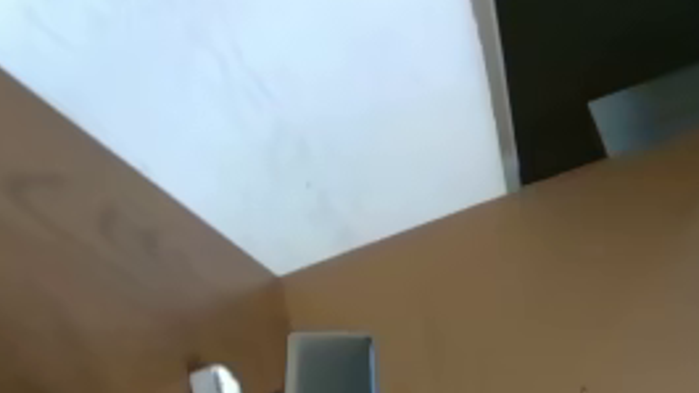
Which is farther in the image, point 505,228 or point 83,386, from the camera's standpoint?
point 505,228

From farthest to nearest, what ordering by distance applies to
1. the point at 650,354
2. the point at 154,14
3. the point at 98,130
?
the point at 650,354 > the point at 98,130 > the point at 154,14

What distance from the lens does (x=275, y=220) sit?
3.577ft

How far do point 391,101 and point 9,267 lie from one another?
46.2cm

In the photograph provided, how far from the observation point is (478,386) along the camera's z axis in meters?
1.13

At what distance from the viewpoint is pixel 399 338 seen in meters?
1.19

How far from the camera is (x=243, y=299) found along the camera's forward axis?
3.532 ft

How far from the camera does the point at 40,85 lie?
69.8 cm

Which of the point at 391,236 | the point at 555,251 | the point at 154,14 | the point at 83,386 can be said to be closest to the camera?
the point at 83,386

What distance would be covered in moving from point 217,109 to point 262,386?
0.37 metres

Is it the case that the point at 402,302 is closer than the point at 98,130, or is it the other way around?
the point at 98,130

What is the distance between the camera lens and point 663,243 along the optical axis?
113.6 centimetres

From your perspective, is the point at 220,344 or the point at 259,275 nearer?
the point at 220,344

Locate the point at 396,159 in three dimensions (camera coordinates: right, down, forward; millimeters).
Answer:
(56, -42, 1038)

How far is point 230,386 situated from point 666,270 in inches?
24.43

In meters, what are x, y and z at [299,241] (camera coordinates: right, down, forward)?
(-0.069, 0.063, 1.178)

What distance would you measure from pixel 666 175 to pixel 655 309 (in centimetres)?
18.7

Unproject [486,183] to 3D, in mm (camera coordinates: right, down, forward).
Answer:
(186, -16, 1182)

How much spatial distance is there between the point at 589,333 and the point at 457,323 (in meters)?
0.17

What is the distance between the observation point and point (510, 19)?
846 millimetres

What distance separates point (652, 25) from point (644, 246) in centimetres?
32.3

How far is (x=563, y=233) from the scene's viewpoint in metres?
1.18

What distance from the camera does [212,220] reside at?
103.5 cm
